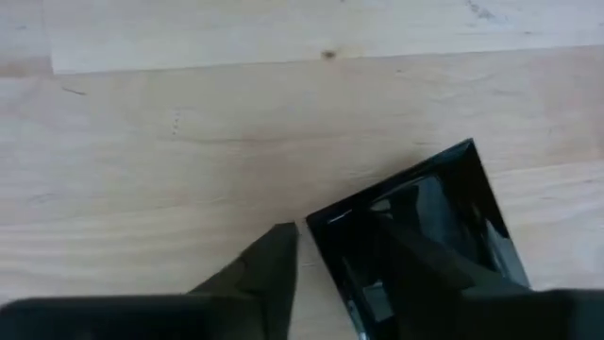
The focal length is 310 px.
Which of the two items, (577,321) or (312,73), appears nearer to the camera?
(577,321)

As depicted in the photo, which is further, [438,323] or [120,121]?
[120,121]

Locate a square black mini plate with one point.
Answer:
(425,227)

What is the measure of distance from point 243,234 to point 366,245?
44 millimetres

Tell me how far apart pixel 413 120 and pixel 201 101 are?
0.258ft

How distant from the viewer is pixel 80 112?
10.2cm

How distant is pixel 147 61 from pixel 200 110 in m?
0.024

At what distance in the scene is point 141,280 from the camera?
10.7 centimetres

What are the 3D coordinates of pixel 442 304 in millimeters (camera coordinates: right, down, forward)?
(28, 27, 62)

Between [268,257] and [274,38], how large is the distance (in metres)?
0.077

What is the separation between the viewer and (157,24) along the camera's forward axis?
0.104 meters

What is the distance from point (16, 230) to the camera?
0.102 metres

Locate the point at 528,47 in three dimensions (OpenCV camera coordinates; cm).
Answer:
(9.0, -5.0, 12.1)

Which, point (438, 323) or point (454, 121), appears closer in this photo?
point (438, 323)

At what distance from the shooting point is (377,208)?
0.327ft

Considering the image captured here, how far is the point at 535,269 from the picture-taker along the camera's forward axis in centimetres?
12.5

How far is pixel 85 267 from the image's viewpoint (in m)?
0.105

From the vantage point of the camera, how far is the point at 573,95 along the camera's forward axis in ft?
0.406
